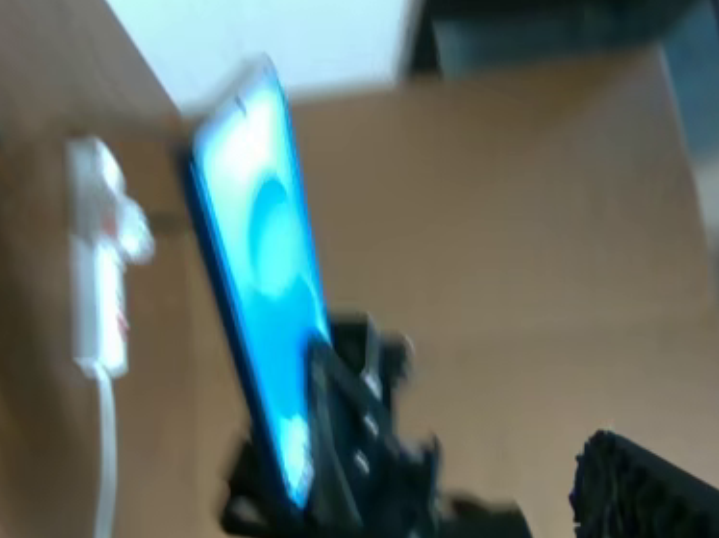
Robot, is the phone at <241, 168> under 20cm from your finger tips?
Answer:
Yes
